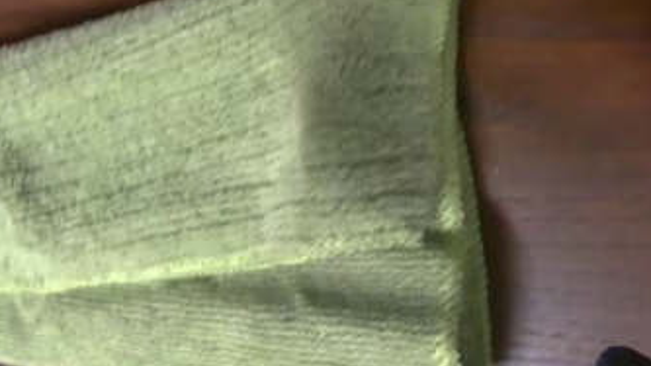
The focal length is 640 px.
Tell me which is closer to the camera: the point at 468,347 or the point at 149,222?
the point at 468,347

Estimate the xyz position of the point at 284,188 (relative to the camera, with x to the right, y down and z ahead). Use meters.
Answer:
(-0.010, 0.001, 0.152)

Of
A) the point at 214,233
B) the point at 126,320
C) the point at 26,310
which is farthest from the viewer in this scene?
the point at 26,310

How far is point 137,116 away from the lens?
172 millimetres

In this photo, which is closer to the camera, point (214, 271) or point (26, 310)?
point (214, 271)

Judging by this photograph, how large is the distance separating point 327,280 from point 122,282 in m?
0.066

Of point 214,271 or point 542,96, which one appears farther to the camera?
point 214,271

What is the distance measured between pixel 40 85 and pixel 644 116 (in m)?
0.158

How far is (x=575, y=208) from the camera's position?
149mm

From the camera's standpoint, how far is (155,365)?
18.5 centimetres

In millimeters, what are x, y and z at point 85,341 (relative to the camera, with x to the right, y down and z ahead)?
(-76, 50, 195)

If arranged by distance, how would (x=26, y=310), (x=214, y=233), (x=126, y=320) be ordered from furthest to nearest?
(x=26, y=310) > (x=126, y=320) > (x=214, y=233)

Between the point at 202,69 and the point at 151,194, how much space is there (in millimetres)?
38

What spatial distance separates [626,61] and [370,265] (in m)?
0.071

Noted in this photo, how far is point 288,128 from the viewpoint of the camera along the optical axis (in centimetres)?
15.1

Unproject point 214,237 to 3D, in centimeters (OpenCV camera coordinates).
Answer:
(-2.9, 1.4, 16.4)

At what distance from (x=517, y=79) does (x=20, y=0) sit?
0.560 feet

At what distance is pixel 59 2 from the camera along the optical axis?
20.8 cm

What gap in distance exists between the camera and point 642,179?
0.142 m

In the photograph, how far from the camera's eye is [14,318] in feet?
0.691

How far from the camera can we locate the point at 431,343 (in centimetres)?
14.4

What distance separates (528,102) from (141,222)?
0.105 metres

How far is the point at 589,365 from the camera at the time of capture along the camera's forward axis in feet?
0.498
